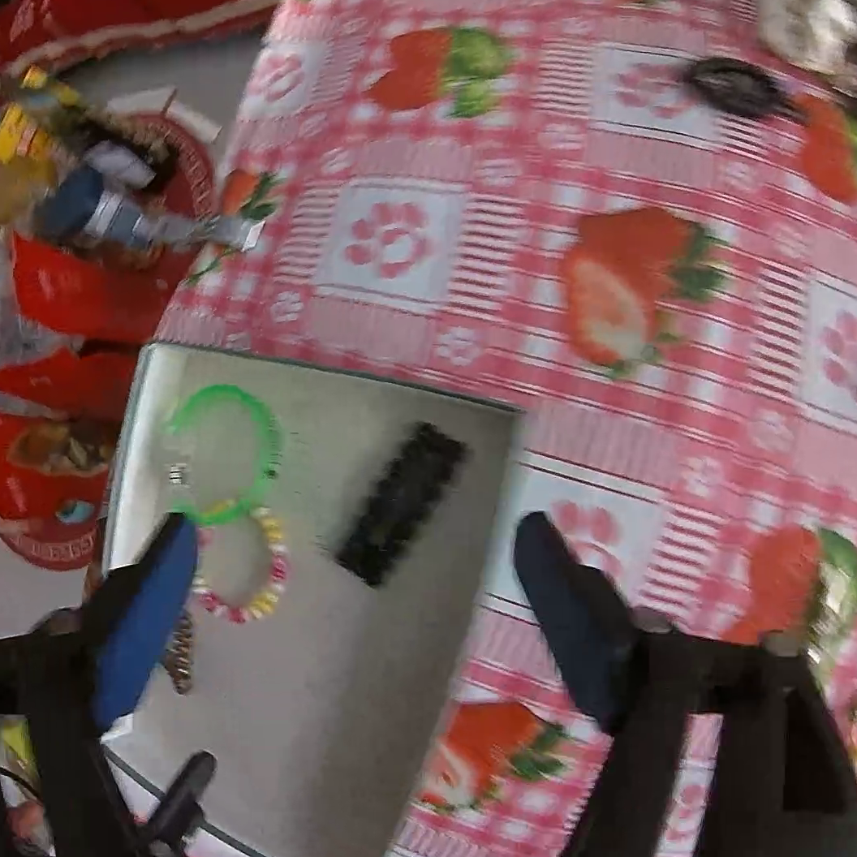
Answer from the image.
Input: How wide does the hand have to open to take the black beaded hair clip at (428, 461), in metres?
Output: 0.03 m
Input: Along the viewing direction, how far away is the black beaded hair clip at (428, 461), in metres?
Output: 0.22 m
